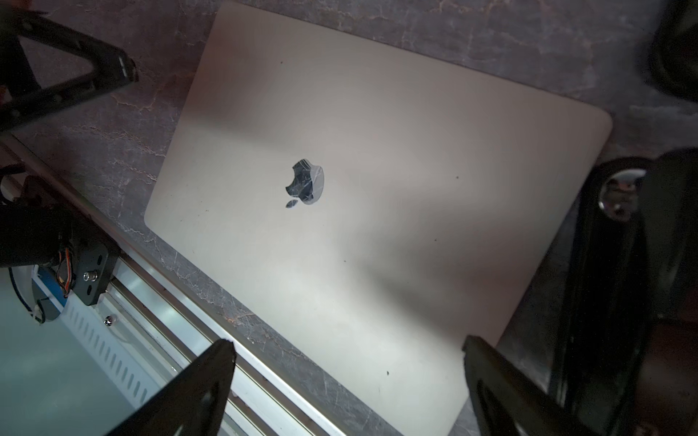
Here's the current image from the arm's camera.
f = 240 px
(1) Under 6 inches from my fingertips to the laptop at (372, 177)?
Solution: Yes
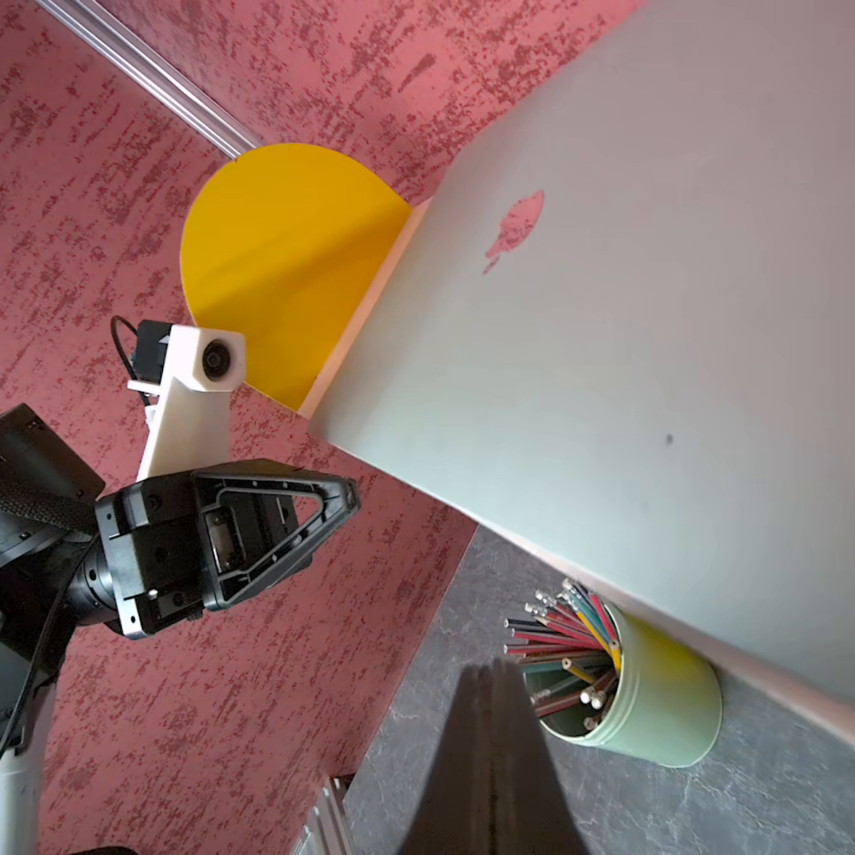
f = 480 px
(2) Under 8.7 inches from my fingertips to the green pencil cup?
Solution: No
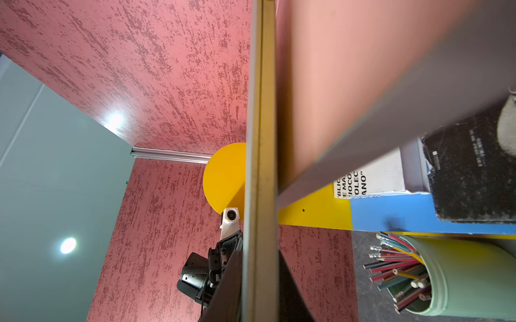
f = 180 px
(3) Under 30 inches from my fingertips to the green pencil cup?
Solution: Yes
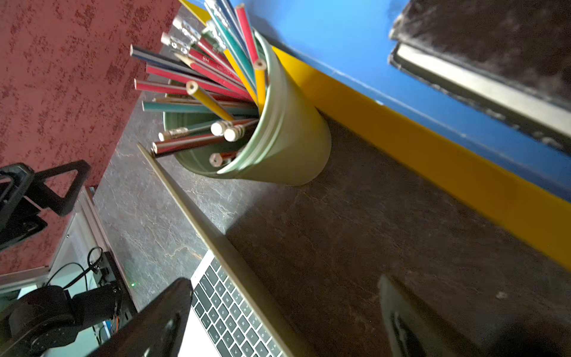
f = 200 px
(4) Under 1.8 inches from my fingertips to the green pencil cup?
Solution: No
